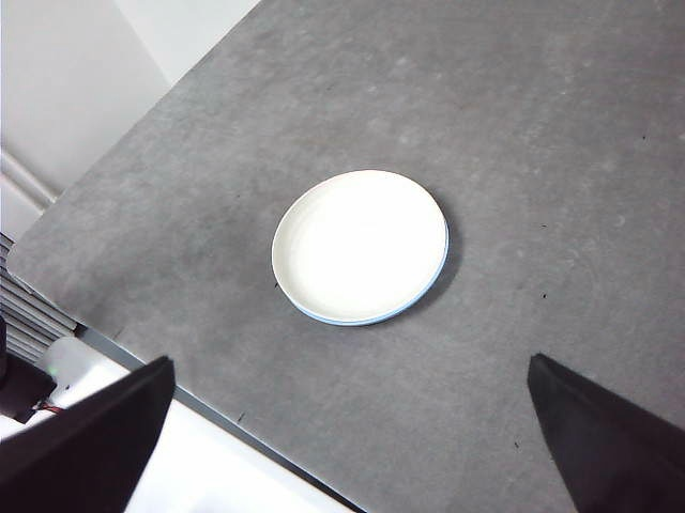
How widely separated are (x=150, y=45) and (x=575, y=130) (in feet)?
4.43

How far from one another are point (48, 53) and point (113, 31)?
20.0 centimetres

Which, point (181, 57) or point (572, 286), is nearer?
point (572, 286)

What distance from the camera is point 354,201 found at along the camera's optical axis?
597 mm

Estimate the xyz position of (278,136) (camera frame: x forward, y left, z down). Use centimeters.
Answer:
(73.3, 11.0, -18.1)

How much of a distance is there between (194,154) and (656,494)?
0.78 metres

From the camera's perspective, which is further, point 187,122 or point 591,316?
point 187,122

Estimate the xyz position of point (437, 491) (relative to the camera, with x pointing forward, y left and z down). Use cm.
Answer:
(40.7, -7.2, 19.8)

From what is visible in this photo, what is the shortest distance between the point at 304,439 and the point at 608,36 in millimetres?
637

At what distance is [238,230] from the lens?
648 millimetres

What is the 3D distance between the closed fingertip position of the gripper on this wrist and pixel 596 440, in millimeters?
55

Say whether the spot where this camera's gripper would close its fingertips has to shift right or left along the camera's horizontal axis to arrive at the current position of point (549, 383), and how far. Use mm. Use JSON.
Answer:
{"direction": "right", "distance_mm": 44}

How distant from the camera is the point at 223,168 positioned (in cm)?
72.8

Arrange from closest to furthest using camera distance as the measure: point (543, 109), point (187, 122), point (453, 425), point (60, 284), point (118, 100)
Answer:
point (453, 425) < point (543, 109) < point (60, 284) < point (187, 122) < point (118, 100)

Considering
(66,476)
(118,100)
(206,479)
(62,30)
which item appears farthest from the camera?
(118,100)

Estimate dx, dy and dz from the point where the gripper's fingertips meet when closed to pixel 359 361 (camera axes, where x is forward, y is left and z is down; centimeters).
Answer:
(36.8, -0.7, 7.9)

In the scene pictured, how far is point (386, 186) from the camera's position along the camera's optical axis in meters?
0.58

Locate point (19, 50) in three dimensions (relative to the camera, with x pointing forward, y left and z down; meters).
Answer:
(1.215, 0.836, -0.518)

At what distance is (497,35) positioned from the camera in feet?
2.35

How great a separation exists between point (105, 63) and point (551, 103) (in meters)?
1.30

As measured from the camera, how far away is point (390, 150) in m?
0.65

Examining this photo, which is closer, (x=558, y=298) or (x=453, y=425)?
(x=453, y=425)

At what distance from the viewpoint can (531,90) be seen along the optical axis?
633 millimetres

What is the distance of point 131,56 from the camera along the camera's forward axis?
4.777 ft

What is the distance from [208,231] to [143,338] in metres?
0.16

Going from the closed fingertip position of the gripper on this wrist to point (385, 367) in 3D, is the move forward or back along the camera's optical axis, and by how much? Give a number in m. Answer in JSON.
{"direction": "forward", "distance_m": 0.357}

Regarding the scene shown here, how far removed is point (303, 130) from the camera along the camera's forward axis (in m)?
0.72
